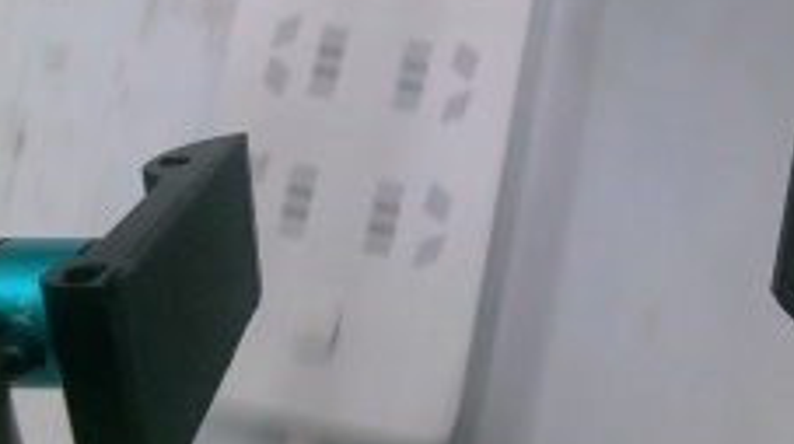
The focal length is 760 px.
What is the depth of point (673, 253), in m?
0.24
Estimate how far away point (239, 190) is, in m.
0.11
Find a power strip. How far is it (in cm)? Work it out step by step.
Location: (386, 85)
Edges: (224, 57), (510, 109)
Apparent span = sqrt((510 - 224)^2 + (109 - 57)^2) = 291 px
Physical span ≈ 8.6 cm
Distance = focal length * physical span / apparent span = 760 * 8.6 / 291 = 22.5 cm
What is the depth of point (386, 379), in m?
0.21
